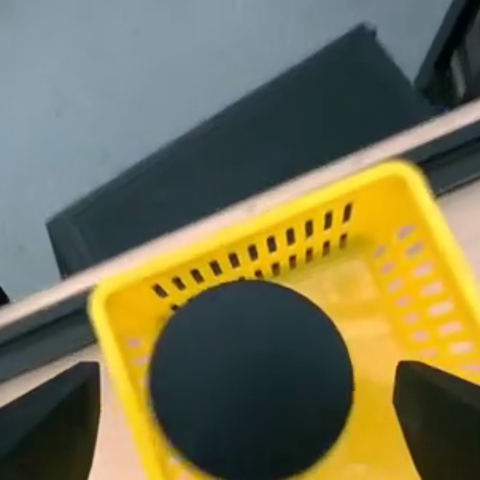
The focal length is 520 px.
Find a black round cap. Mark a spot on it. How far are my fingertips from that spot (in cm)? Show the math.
Where the fingertips would meet: pixel (245, 379), depth ≈ 11.0 cm
Black round cap: pixel (251, 367), depth ≈ 11.9 cm
Ahead = object depth - fingertip depth = 11.9 - 11.0 = 0.9 cm
Right of the fingertips ≈ 0.2 cm
Down from the fingertips ≈ -0.1 cm
Distance = √(ahead² + right² + down²) = √(0.9² + 0.2² + (-0.1)²) = 0.9 cm
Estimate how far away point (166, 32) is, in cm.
116.0
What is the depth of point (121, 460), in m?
0.221
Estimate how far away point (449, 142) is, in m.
0.206
